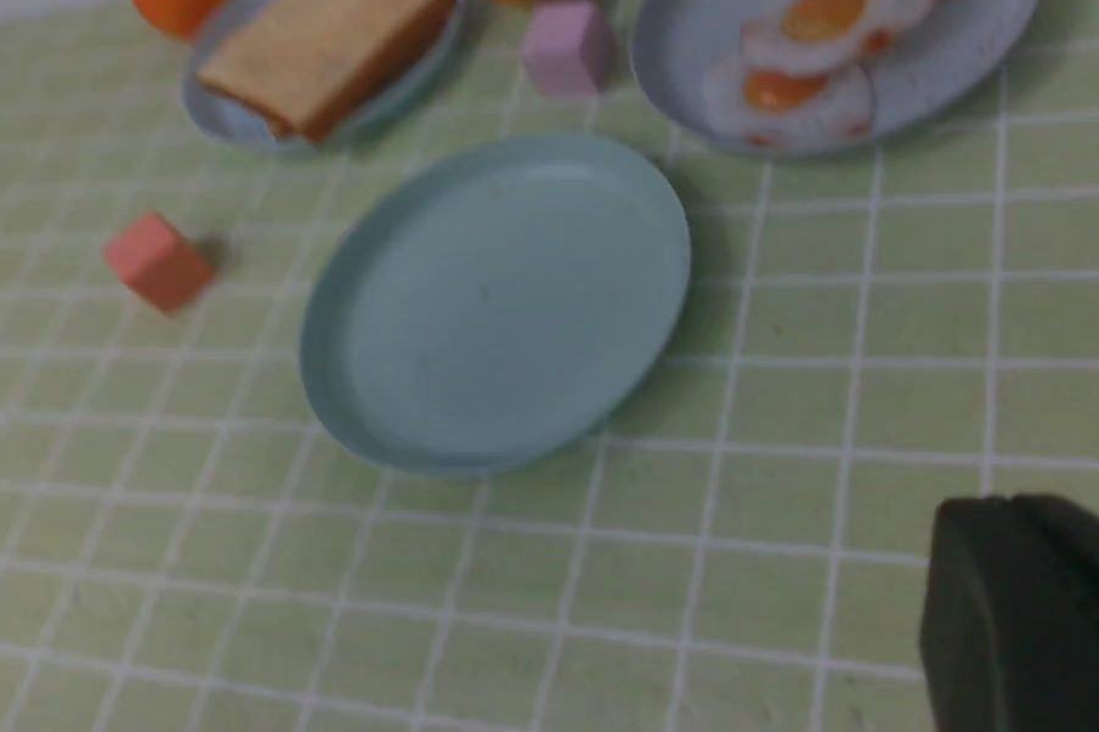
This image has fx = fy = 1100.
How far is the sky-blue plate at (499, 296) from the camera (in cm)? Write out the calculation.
Physical span ≈ 18.4 cm
Edges: (309, 400), (682, 213)
Apparent span = sqrt((682 - 309)^2 + (400 - 213)^2) = 417 px
Depth = focal length * physical span / apparent span = 1100 * 18.4 / 417 = 48.5 cm
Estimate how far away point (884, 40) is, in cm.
48.0
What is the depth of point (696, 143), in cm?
51.3
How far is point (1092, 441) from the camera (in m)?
0.375
